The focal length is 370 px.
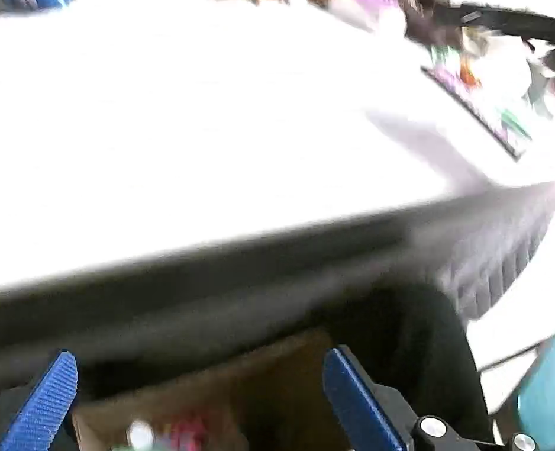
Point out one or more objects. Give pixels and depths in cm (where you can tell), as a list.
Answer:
- white table (110, 128): 18.3 cm
- brown cardboard box (293, 408)

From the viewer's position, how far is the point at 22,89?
0.183 metres

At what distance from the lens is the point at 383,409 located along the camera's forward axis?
0.081m

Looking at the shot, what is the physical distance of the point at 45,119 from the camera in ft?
0.567

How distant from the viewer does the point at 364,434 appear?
8.4 centimetres

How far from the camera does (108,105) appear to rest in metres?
0.195

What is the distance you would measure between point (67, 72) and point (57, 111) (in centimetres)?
4.8

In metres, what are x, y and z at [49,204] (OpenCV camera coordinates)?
(-0.102, -0.012, 0.142)

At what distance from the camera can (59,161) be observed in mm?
159

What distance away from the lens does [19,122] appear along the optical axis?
16.6 centimetres

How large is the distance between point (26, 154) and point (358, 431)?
191 mm

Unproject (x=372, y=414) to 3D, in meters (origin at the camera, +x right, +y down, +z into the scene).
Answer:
(0.026, 0.046, 0.081)

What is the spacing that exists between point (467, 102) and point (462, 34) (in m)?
0.208

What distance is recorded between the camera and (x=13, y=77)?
0.616ft
